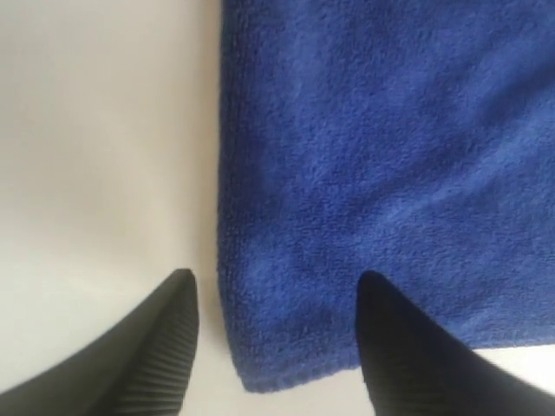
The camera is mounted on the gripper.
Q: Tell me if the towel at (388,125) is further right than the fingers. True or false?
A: True.
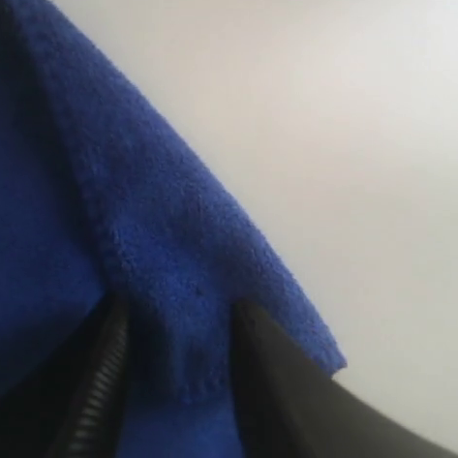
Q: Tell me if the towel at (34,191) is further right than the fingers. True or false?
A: False.
